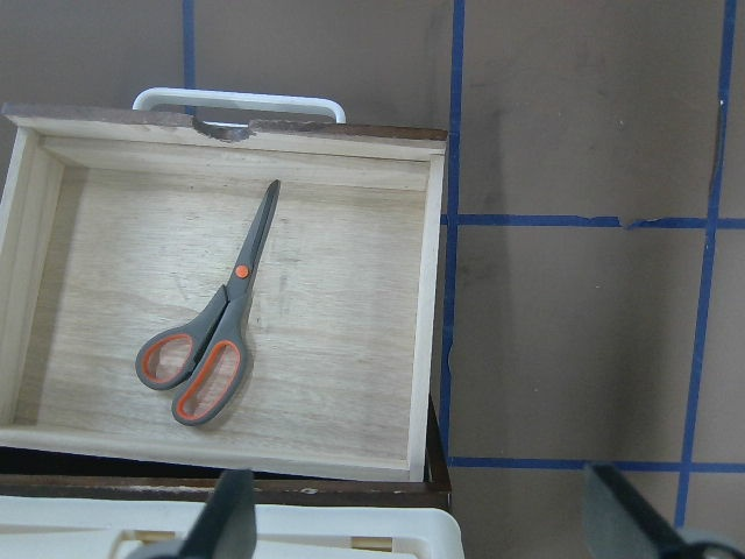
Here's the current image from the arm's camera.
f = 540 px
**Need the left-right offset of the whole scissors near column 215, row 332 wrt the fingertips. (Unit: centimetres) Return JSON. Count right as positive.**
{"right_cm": -13.4}

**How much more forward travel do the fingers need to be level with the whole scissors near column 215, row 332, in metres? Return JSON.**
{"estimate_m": 0.251}

